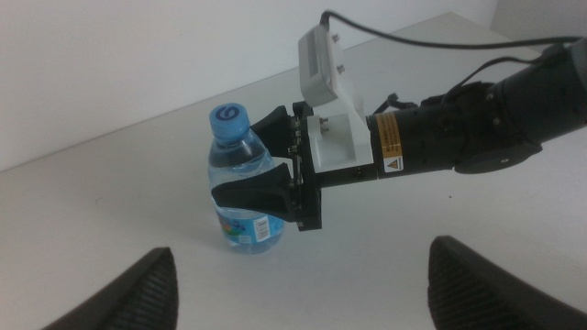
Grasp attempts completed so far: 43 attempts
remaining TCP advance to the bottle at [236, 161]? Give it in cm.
22.0 cm

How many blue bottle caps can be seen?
Just one.

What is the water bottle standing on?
The water bottle is standing on a pale, flat surface.

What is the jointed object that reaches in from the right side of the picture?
It is a robot arm with a gripper at its end.

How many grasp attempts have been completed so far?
43 grasp attempts have been completed so far.

